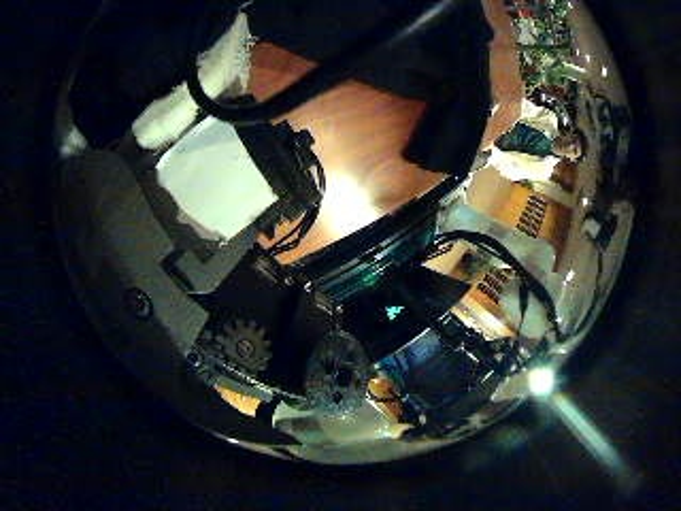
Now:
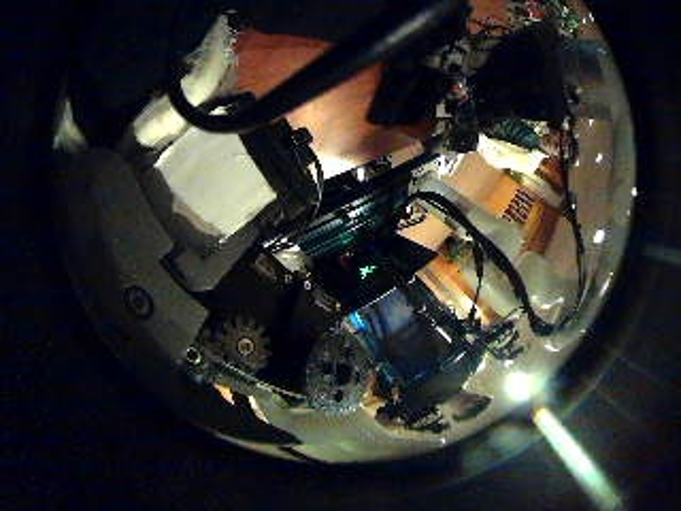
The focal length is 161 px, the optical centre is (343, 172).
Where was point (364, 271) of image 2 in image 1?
[392, 311]
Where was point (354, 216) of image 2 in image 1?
[382, 257]
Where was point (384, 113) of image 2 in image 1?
[424, 146]
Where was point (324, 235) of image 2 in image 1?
[352, 278]
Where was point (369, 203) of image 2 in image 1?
[396, 242]
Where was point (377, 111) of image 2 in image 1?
[417, 144]
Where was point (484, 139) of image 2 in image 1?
[497, 152]
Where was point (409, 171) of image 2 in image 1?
[437, 201]
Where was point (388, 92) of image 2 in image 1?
[428, 120]
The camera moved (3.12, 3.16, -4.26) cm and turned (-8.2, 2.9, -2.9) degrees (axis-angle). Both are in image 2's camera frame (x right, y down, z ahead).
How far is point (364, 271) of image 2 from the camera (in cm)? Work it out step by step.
Match in image 1: (392, 311)
Lens distortion: too large to triangulate
Depth by eye ≈ 43.1 cm
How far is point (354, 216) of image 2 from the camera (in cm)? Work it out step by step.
Match in image 1: (382, 257)
Lens distortion: too large to triangulate
Depth by eye ≈ 38.6 cm
